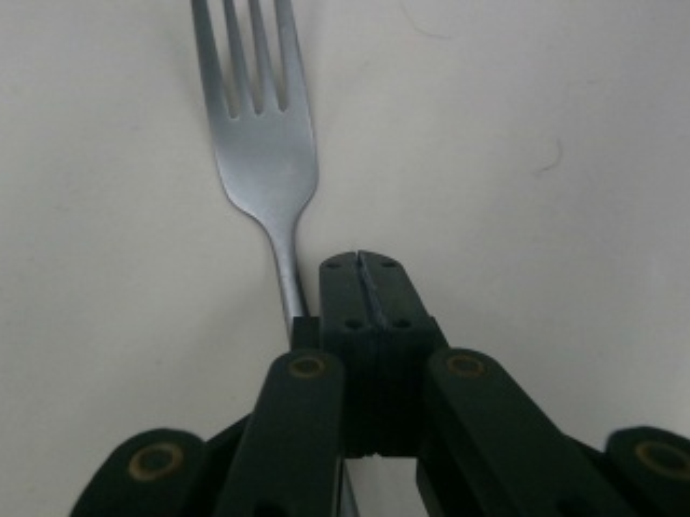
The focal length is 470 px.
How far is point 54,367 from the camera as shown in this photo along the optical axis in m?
0.101

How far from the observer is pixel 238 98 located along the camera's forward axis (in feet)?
0.370

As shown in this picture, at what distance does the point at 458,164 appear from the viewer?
0.121 m

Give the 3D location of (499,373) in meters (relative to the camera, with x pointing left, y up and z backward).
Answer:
(-0.023, -0.017, -0.071)

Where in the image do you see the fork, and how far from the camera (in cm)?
[261, 138], 11.3 cm

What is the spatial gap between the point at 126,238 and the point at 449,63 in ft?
0.303

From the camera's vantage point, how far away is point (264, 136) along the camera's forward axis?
113 millimetres

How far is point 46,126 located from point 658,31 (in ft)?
0.531

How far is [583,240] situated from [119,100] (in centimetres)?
12.1

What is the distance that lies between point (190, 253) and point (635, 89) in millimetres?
125

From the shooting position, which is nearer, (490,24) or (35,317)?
(35,317)

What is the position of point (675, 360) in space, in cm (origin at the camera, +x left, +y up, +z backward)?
(-8.5, -2.7, -12.5)

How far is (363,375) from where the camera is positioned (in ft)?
0.253

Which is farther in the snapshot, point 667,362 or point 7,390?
point 667,362

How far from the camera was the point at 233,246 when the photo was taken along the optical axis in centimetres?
11.0

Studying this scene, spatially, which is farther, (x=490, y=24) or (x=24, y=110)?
(x=490, y=24)

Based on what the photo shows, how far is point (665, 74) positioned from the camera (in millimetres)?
132

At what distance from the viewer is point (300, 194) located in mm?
114
